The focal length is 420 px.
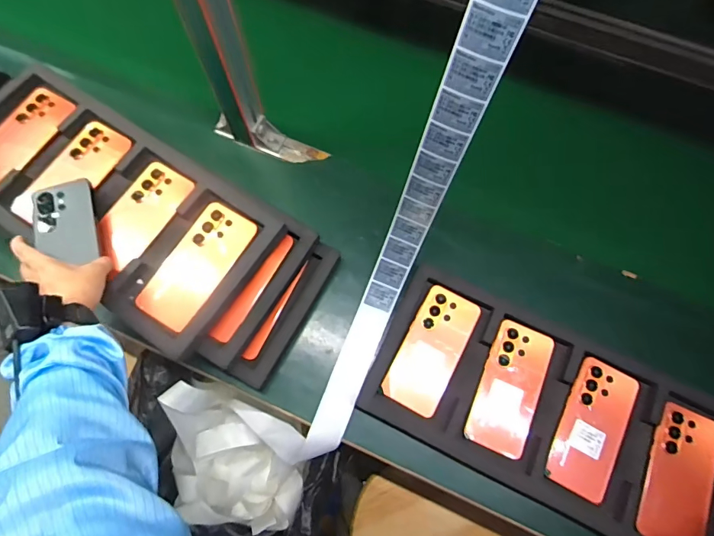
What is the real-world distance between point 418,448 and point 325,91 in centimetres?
73.9

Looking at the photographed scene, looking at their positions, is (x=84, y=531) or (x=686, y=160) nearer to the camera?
(x=84, y=531)

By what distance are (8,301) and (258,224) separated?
0.909 feet

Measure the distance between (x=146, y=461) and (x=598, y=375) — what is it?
553 mm

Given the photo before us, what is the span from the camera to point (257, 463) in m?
0.78

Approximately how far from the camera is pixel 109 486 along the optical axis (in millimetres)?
275

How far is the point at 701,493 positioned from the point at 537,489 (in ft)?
0.68

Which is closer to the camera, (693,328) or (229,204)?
(229,204)

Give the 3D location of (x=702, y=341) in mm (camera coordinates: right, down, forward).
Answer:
(595, 126, 729)

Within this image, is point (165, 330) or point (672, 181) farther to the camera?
point (672, 181)

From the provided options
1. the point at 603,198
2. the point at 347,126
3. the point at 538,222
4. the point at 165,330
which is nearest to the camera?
the point at 165,330

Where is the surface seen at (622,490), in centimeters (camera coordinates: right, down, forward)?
(33.3, 27.8, 53.6)

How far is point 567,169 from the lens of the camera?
1.25 meters

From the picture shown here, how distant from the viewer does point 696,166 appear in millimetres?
930

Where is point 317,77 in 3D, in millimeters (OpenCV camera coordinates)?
(-86, -419, 924)

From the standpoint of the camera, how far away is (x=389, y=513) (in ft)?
2.59

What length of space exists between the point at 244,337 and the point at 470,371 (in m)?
0.31

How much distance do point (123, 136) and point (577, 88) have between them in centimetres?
109.3

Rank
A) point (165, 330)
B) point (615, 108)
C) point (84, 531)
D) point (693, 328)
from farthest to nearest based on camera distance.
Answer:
point (615, 108) > point (693, 328) > point (165, 330) > point (84, 531)

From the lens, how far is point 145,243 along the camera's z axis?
0.57 m

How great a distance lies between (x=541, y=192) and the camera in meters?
1.36

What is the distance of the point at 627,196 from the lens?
112.8 cm

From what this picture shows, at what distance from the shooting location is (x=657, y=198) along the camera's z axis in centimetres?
103.7
